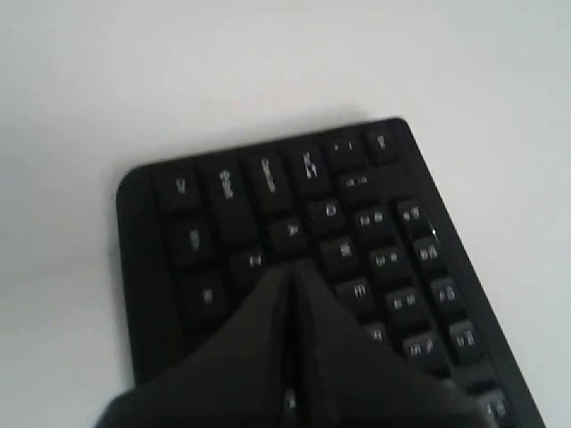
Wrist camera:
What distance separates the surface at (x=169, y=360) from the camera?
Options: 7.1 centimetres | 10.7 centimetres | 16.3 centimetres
16.3 centimetres
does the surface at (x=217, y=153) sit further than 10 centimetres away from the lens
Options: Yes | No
Yes
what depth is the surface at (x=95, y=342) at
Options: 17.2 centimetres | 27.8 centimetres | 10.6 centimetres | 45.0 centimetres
17.2 centimetres
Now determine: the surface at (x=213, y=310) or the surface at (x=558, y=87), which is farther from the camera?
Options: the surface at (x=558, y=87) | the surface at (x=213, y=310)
the surface at (x=558, y=87)
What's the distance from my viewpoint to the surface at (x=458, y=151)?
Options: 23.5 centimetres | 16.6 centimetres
23.5 centimetres
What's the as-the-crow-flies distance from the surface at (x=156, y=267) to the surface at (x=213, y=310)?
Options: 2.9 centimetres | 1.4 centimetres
2.9 centimetres
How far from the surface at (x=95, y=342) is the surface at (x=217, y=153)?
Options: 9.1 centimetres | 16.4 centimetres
9.1 centimetres
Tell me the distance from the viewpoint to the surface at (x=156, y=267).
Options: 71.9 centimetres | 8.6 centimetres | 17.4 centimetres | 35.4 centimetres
17.4 centimetres
